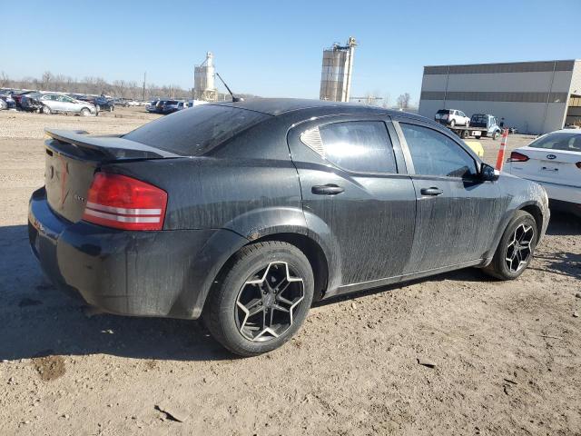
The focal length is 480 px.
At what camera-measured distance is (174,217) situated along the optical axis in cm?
267

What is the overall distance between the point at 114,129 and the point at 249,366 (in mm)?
19396

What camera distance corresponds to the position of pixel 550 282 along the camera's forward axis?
4977 mm

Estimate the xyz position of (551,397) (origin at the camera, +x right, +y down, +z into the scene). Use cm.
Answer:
(161, 110, 295)

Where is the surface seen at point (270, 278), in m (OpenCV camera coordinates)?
(-0.13, 0.39, 3.12)

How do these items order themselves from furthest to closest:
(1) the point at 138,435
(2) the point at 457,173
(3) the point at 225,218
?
(2) the point at 457,173
(3) the point at 225,218
(1) the point at 138,435

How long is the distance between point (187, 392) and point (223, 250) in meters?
0.84

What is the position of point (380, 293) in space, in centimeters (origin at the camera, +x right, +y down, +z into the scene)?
(82, 69, 436)

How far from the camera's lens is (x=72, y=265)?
2674 mm

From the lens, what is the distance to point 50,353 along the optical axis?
3006mm

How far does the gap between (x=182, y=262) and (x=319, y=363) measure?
45.1 inches

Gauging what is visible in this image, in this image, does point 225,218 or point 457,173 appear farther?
point 457,173

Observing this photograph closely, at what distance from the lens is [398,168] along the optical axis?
147 inches

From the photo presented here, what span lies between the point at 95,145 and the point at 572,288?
15.2 feet

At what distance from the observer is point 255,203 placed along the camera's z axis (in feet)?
9.57

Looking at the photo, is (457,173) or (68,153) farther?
(457,173)

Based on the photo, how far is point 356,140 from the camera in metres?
3.54

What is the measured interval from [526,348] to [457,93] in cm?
7365

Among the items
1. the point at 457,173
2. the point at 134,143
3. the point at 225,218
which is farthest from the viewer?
the point at 457,173

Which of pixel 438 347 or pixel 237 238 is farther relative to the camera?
pixel 438 347

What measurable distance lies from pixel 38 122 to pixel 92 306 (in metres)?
22.3

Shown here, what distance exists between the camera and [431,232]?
3.90m

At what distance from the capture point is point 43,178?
26.9ft
